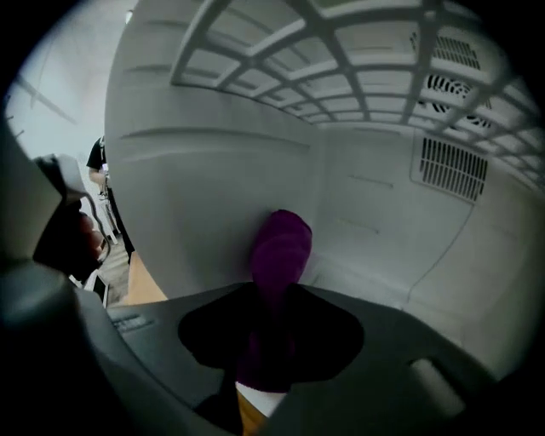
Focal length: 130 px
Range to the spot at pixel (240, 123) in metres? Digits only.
0.076

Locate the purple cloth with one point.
(281, 248)

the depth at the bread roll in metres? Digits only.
not in frame

